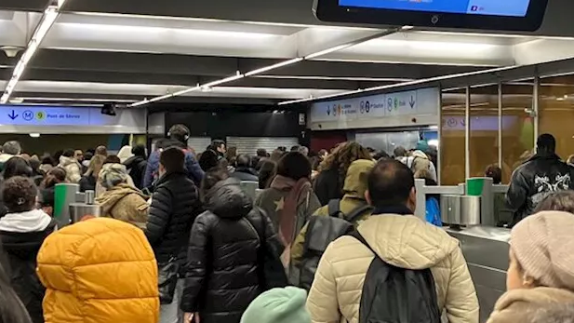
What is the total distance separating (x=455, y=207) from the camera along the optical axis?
7.22m

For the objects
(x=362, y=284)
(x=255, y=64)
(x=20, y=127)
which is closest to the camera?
(x=362, y=284)

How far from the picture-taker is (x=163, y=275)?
5566mm

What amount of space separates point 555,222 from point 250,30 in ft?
22.5

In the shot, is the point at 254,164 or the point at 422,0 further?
the point at 254,164

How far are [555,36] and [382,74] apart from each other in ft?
16.9

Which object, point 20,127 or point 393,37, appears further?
point 20,127

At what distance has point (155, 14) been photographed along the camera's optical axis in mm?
5954

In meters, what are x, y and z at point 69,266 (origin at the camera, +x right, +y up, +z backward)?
(-0.50, -0.24, -2.02)

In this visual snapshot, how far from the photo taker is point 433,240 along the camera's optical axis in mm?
3091

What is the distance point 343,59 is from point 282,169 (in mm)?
3681

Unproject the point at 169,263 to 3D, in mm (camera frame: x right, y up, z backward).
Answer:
(-762, -672, -5671)

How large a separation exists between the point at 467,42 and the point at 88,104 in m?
13.5

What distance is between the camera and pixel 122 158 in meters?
11.9

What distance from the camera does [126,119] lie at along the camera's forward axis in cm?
2209

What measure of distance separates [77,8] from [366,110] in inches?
436

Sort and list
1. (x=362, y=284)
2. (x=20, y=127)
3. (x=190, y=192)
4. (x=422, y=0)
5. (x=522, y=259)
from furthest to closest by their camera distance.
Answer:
(x=20, y=127) > (x=190, y=192) > (x=422, y=0) > (x=362, y=284) > (x=522, y=259)

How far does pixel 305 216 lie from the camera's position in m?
5.97

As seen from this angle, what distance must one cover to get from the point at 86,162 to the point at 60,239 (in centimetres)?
1491

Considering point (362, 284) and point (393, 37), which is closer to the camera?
point (362, 284)

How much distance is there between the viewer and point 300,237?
4733mm

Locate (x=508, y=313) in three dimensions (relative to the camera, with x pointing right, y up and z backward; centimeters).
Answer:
(26, -18, -98)

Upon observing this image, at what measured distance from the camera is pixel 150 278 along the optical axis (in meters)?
2.11
